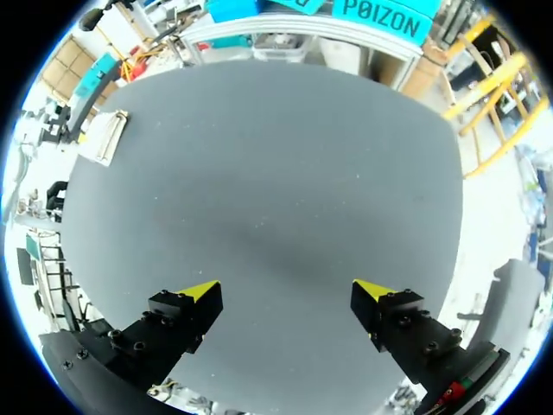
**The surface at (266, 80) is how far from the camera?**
about 274 mm

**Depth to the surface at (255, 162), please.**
about 248 mm

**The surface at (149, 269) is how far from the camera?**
about 233 mm

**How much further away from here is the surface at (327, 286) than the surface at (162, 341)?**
about 169 mm

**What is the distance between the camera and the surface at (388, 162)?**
about 236 mm

